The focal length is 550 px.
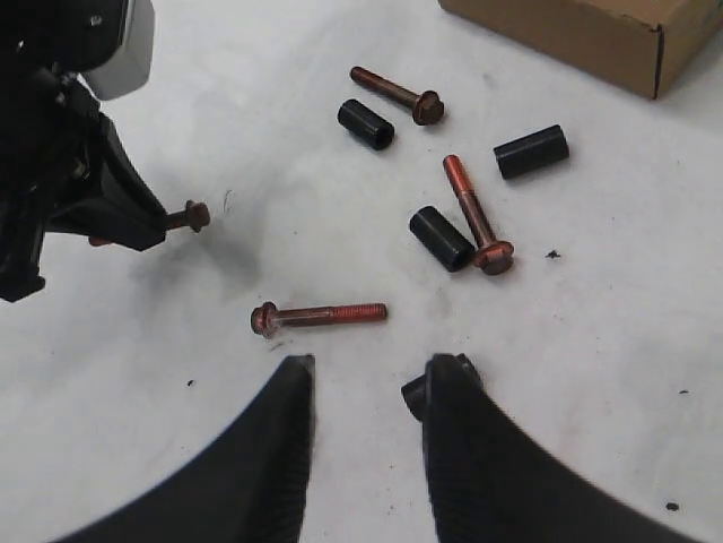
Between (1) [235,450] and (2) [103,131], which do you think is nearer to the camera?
(1) [235,450]

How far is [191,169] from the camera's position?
15.11 inches

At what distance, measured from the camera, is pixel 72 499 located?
0.318 metres

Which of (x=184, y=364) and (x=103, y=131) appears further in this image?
(x=184, y=364)

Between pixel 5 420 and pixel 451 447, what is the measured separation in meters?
0.373

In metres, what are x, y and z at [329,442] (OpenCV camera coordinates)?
(-0.019, 0.097, 0.277)

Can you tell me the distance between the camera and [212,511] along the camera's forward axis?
0.064 metres

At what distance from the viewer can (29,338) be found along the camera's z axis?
37.7 cm

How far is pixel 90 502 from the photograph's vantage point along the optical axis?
0.313m

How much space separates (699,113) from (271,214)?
0.237 metres

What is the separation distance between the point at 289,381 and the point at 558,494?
0.050 m

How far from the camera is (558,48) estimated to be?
301 mm

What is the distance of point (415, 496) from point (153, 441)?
0.154 meters

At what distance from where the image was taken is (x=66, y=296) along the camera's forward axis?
1.245ft

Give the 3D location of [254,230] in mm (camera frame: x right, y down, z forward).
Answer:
(-70, -11, 344)

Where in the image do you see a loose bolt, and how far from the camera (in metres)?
(321,317), 0.295 metres

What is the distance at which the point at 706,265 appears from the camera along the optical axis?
9.73 inches

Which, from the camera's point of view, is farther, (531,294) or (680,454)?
(531,294)
